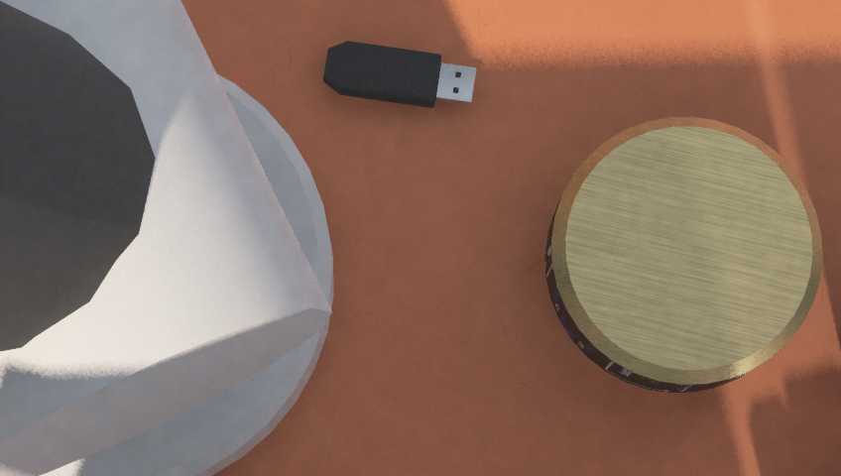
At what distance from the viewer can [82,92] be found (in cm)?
44.0

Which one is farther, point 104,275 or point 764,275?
point 764,275

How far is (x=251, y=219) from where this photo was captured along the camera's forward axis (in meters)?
0.491

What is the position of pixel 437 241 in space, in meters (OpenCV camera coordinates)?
(0.006, 0.001, 0.658)

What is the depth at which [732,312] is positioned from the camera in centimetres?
62.0

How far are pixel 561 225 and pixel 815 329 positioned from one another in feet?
0.315

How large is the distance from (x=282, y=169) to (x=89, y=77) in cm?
17.8

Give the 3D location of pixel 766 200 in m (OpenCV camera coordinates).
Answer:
(0.108, -0.012, 0.626)

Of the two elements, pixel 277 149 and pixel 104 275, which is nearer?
pixel 104 275

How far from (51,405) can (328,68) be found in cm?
22.7

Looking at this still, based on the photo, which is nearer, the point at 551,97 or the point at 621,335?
the point at 621,335

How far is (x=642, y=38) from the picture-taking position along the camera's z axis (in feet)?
2.200

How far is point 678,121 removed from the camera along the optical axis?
632mm

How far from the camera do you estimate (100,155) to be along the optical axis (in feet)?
1.443

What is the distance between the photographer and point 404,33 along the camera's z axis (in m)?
0.670

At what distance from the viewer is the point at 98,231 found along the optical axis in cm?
44.3

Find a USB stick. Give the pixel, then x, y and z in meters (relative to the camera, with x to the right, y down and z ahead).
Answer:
[397,75], at (-0.008, -0.053, 0.657)

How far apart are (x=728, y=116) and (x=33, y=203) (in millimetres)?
321
